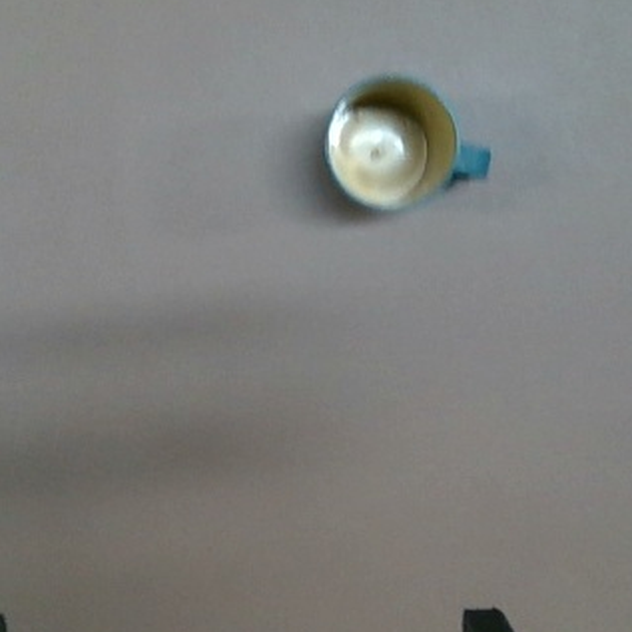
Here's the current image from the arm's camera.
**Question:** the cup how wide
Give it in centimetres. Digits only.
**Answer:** 8.9

